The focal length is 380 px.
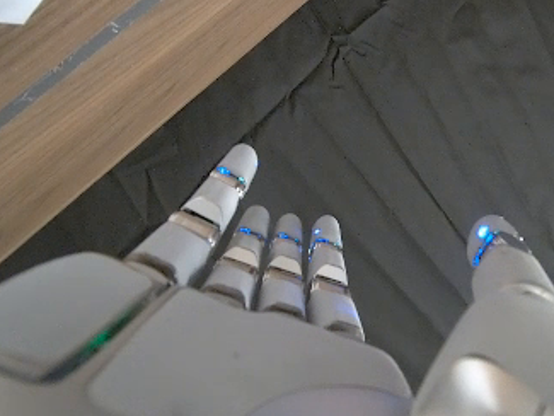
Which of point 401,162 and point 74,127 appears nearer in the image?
point 74,127

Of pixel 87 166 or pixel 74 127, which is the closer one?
pixel 74 127

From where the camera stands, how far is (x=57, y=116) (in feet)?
1.136

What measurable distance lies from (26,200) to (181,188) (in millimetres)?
248

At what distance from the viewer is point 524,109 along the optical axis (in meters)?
0.740

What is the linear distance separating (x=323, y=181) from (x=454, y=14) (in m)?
0.420

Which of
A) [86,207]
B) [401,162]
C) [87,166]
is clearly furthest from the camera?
[401,162]

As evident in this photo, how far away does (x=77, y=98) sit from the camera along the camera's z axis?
0.348 m

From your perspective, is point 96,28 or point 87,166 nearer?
point 96,28

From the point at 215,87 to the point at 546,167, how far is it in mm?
707

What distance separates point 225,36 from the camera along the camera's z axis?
0.489 meters

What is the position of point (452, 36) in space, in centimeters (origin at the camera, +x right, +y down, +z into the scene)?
(35.8, -32.3, 72.1)

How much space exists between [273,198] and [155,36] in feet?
1.154

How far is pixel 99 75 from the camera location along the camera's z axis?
345mm

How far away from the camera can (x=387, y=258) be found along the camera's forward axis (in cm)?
72.0

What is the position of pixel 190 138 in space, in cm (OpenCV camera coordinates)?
(-13.0, -10.1, 64.8)

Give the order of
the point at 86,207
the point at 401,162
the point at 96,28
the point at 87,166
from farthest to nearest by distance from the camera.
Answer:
1. the point at 401,162
2. the point at 86,207
3. the point at 87,166
4. the point at 96,28

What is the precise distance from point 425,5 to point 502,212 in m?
0.425

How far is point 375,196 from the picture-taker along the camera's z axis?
0.710 metres

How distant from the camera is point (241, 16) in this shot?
47.4cm

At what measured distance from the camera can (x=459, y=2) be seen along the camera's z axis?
720 mm

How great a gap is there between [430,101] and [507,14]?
0.832 feet

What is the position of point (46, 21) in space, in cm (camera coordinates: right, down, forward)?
(-12.9, -10.0, 25.7)
